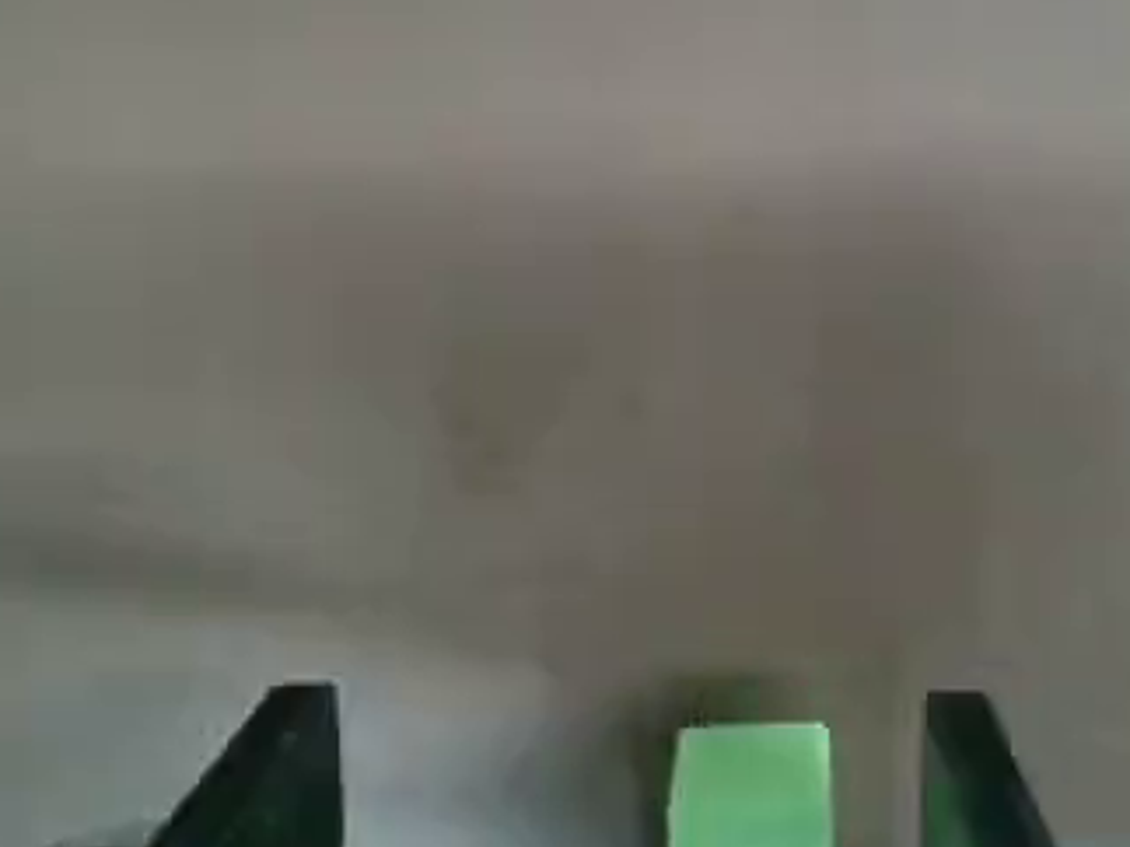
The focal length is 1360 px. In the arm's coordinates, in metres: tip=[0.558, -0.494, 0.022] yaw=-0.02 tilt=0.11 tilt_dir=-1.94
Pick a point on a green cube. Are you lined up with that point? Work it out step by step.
Green cube: pixel (746, 831)
Spot straight below the gripper: (653, 656)
Error right in the picture ≈ 0.012 m
Error up in the picture ≈ -0.010 m
Picture right, in the arm's axes = (cos(yaw), sin(yaw)) = (cos(-0.02), sin(-0.02)) = (1.000, -0.020)
Picture up, in the arm's axes = (-sin(yaw), cos(yaw)) = (0.020, 1.000)
Move = error right × picture right + error up × picture up = 0.012 × (1.000, -0.020) + (-0.010) × (0.020, 1.000) = (0.012, -0.010) m
Target = tip + move = (0.558, -0.494) + (0.012, -0.010) = (0.570, -0.504) m
Length of the move = √(0.012² + (-0.010)²) = 0.016 m
Lined up (within 0.02 m)? 0.016 < 0.02, so yes
